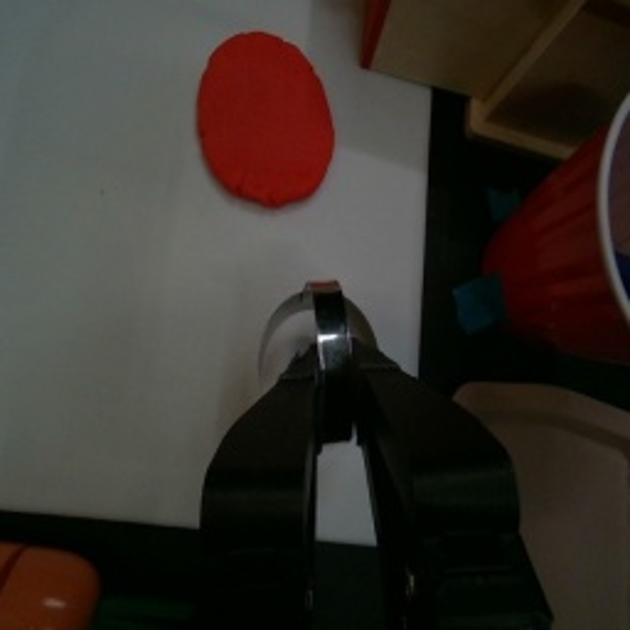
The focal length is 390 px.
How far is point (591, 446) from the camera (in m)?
0.240
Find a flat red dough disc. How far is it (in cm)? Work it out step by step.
Location: (267, 121)
Edges: (198, 120), (330, 120)
Span in pixels = 330 - 198 = 132 px
Actual span ~ 7.6 cm
Distance from the camera = focal length * actual span / span in pixels = 390 * 7.6 / 132 = 22.5 cm
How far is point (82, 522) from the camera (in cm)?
19.4
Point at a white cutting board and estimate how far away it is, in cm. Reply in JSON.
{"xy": [148, 323], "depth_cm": 20.8}
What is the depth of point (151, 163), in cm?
21.8
